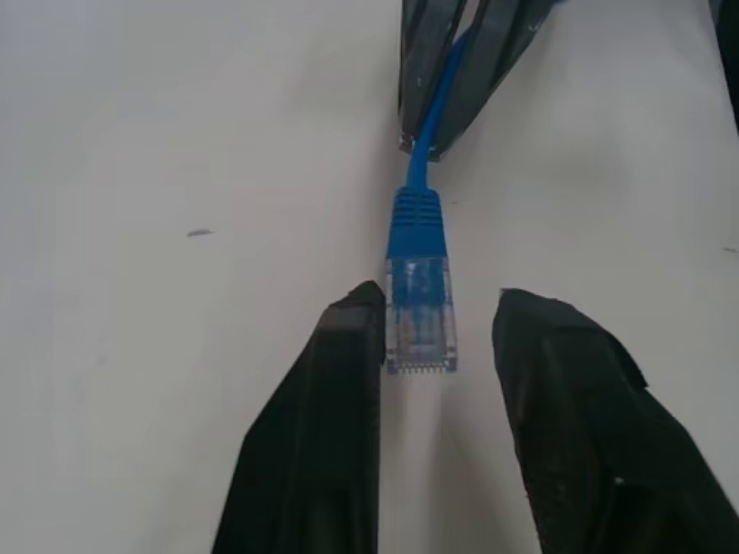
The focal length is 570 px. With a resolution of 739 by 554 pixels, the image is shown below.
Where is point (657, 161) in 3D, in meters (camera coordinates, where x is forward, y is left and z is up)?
(0.185, -0.097, 0.039)

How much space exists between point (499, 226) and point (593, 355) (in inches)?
3.98

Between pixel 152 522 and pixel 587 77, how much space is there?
0.205 meters

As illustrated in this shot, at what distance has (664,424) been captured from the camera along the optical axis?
0.209 ft

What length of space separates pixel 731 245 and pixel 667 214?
20mm

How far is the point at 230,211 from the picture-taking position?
18.4cm

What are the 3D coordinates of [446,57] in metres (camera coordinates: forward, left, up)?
(0.123, -0.017, 0.048)

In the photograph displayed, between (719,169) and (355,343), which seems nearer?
(355,343)

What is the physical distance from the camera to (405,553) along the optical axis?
0.118m

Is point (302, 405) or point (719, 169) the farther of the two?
point (719, 169)

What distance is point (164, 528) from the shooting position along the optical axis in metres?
0.125

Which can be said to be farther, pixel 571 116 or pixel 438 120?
pixel 571 116

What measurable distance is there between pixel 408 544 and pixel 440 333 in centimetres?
5.1

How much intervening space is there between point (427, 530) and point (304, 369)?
65 millimetres

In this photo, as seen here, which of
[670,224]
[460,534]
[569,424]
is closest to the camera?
[569,424]

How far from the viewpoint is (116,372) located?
0.148 meters

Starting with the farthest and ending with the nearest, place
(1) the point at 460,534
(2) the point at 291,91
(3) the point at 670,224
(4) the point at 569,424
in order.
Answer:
(2) the point at 291,91 → (3) the point at 670,224 → (1) the point at 460,534 → (4) the point at 569,424

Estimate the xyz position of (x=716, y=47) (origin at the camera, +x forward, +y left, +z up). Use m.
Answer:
(0.224, -0.144, 0.095)

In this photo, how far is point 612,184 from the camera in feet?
0.590

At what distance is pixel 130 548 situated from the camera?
0.402 ft

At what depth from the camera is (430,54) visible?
0.389ft

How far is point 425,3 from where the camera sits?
0.119 meters

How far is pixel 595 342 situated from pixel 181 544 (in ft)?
0.317
